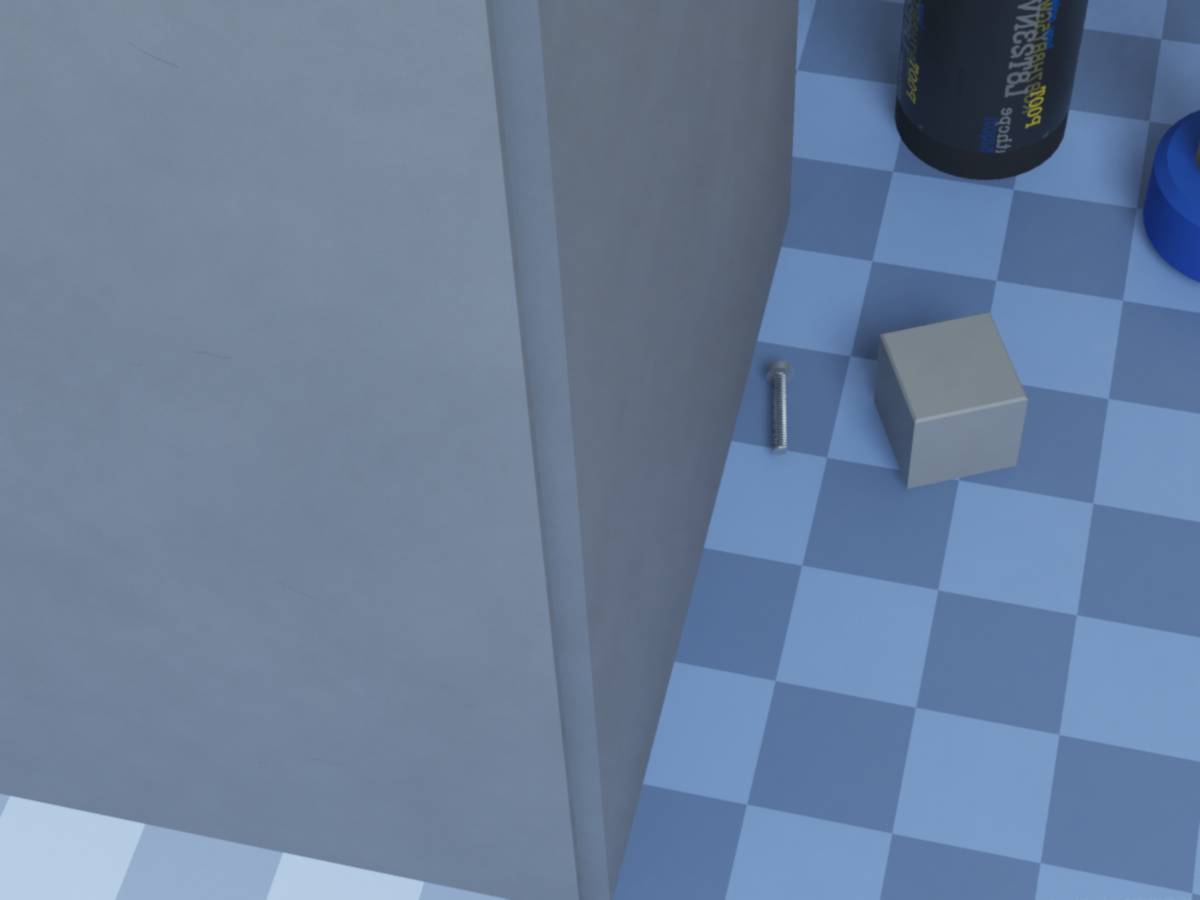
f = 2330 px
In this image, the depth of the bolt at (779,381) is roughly 32.4 inches.
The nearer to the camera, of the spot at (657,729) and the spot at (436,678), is the spot at (436,678).
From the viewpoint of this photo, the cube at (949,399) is 30.5 inches away.
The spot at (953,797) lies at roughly 28.8 inches from the camera.
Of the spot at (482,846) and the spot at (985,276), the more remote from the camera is the spot at (985,276).
